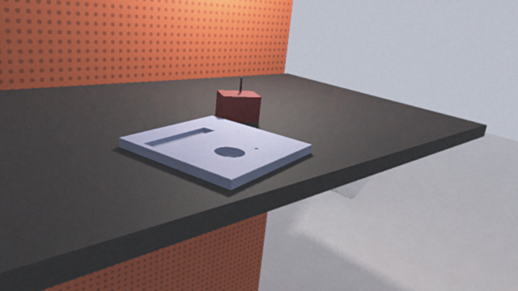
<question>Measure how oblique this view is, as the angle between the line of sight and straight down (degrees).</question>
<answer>72°.</answer>
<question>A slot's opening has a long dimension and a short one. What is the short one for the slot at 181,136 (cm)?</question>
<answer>2.3 centimetres.</answer>
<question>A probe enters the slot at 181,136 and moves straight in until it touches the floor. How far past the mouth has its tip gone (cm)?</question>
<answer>0.7 centimetres.</answer>
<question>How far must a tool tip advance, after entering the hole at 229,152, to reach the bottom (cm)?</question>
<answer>1.1 centimetres.</answer>
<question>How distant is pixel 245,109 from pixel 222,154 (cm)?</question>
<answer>20.5 centimetres.</answer>
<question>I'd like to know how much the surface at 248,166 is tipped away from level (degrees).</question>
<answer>0°.</answer>
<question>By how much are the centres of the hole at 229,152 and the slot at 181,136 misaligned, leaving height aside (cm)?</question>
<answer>9.2 centimetres.</answer>
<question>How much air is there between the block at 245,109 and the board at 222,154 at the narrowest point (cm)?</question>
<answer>1.9 centimetres.</answer>
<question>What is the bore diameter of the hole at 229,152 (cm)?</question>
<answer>4.5 centimetres.</answer>
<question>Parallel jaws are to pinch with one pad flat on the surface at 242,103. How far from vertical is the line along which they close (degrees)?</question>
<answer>90°.</answer>
